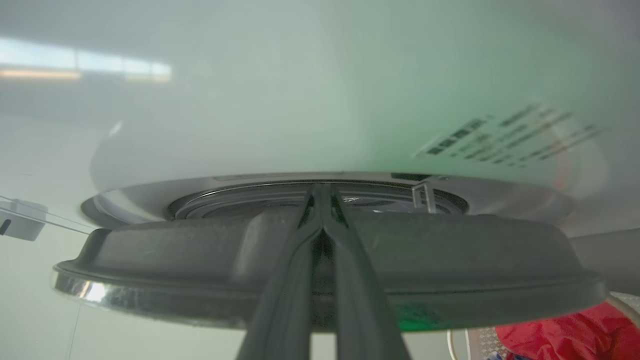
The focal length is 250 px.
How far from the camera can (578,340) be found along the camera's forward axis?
32.6 cm

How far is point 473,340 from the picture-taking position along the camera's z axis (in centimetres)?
47.1

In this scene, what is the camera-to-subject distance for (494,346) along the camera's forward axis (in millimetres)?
464
